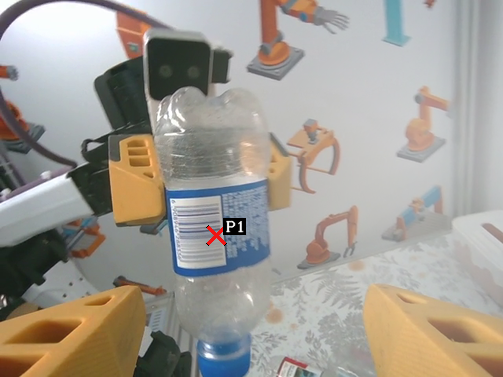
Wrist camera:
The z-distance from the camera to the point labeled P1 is 15 cm.
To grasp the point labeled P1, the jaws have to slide left.
